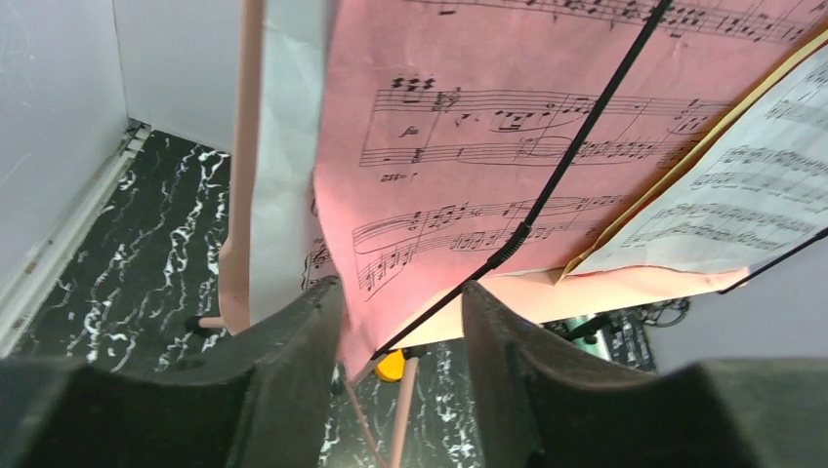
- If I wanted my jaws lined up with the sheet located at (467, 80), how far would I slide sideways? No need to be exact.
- Right 2 cm.
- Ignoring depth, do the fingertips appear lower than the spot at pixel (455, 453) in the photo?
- No.
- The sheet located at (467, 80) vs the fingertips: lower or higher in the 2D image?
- Higher.
